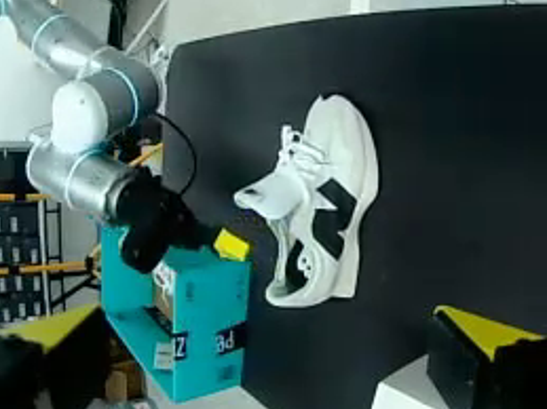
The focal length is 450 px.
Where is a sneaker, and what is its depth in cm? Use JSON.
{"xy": [317, 195], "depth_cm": 54.8}
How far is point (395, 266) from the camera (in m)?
0.551
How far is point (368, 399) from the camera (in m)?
0.577
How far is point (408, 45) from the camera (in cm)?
53.3
